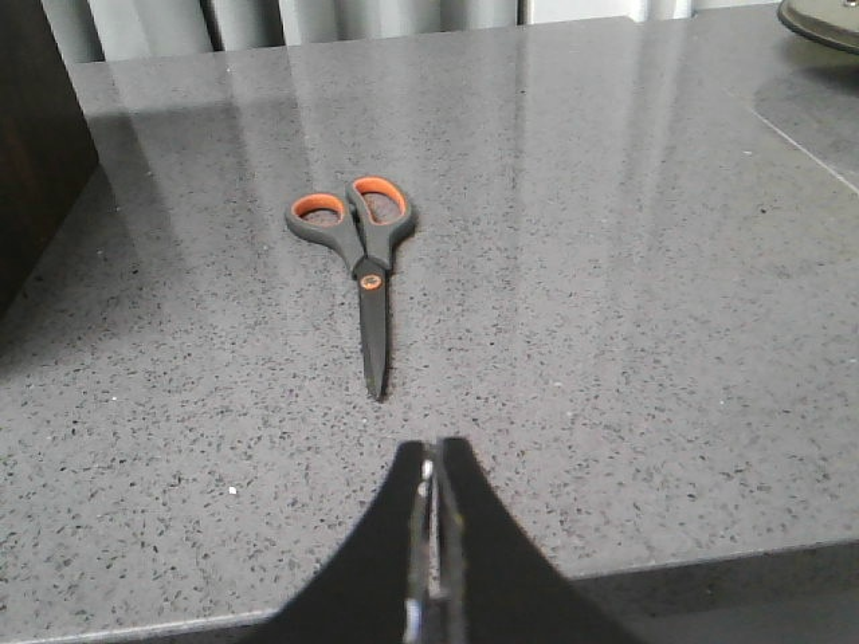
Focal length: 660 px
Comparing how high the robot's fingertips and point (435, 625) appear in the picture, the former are higher.
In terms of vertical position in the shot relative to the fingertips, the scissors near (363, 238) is further up.
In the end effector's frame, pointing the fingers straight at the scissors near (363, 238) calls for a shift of 40 millimeters to the left and 29 millimeters down.
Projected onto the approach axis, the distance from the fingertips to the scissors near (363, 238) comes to 290 millimeters.
